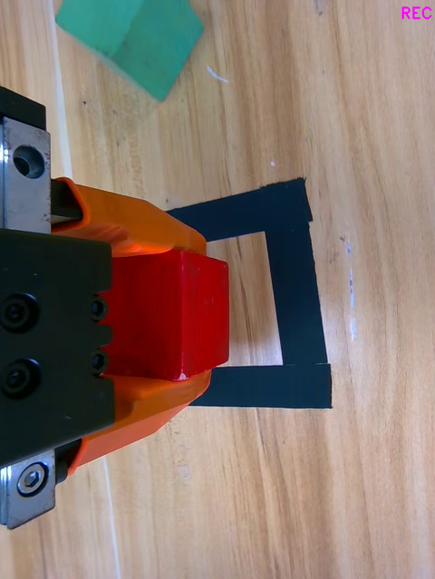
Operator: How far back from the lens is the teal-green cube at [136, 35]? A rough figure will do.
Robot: 15 cm
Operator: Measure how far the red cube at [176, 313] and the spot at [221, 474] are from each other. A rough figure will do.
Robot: 11 cm
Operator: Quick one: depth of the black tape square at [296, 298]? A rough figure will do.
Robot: 16 cm
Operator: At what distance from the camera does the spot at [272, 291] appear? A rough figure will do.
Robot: 16 cm
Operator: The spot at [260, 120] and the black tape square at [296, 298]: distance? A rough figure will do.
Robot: 8 cm
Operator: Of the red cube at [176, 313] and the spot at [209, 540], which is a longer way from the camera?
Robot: The spot at [209, 540]
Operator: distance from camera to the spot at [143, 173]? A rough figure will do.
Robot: 19 cm
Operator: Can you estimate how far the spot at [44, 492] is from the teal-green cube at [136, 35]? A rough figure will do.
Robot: 16 cm
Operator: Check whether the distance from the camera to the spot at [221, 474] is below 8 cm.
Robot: No
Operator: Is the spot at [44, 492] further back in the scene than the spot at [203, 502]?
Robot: No
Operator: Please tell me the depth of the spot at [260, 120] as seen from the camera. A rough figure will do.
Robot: 16 cm
